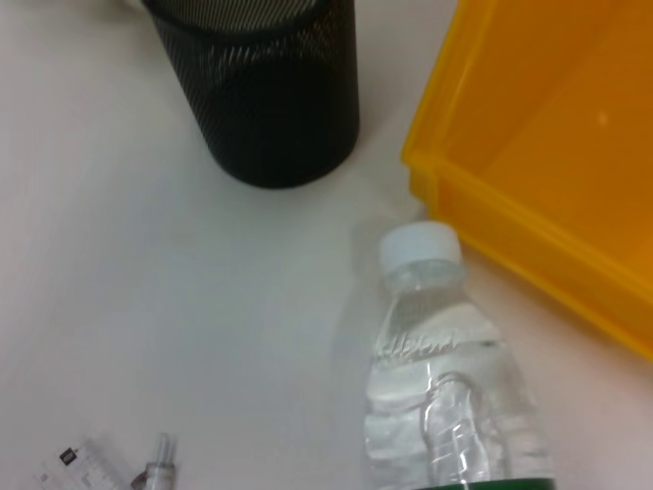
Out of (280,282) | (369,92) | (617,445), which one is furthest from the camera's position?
(369,92)

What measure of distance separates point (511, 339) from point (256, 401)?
0.109 metres

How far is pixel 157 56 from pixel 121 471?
217 mm

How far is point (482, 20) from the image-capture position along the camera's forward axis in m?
0.197

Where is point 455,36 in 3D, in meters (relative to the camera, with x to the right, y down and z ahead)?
(0.039, -0.068, 0.201)

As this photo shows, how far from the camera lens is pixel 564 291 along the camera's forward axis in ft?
0.785

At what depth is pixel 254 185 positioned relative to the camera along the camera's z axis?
0.986 feet

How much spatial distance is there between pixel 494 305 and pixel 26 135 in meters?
0.251

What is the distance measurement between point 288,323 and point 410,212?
7.7cm

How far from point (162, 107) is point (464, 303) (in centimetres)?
19.2

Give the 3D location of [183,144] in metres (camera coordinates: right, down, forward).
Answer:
(-0.077, -0.052, 0.316)

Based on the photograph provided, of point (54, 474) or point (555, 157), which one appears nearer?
point (54, 474)

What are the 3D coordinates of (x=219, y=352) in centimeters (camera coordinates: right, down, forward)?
(-4.9, 4.6, 26.5)

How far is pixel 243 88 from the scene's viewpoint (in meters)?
0.235

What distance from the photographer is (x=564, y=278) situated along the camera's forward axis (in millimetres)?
230

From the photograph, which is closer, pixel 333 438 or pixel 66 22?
pixel 333 438

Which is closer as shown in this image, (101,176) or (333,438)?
(333,438)

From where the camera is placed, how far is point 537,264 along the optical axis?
23.6cm

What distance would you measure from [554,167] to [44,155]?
25.4 centimetres

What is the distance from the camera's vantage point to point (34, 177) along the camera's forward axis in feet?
1.028

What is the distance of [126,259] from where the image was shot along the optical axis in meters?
0.289

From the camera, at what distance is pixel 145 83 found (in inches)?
13.23

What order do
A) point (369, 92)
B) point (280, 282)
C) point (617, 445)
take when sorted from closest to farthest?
point (617, 445) → point (280, 282) → point (369, 92)
